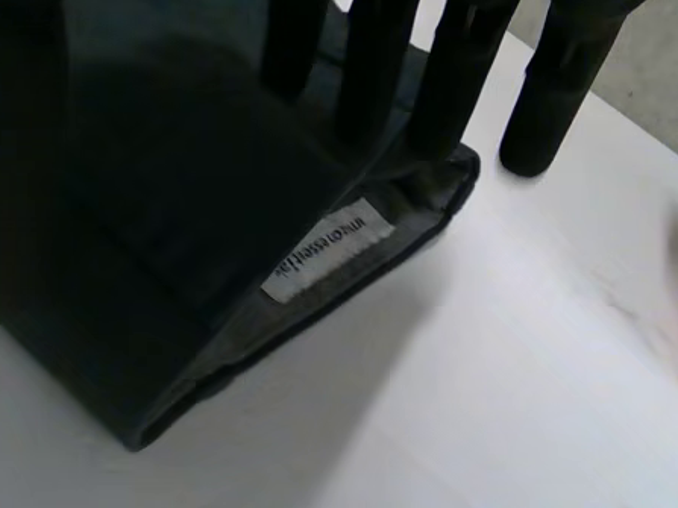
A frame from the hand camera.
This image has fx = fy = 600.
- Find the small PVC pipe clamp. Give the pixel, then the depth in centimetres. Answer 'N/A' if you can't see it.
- N/A
- In this picture, how far from the camera is the point at column 264, row 372? [centimetres]
- 14.9 cm
- How far does the camera sit from the point at column 495, row 146? [centimetres]
- 34.5 cm
- Point to the sewn label, then give the depth in centimetres. Answer 'N/A' if you can't see it.
- column 328, row 249, 18.6 cm
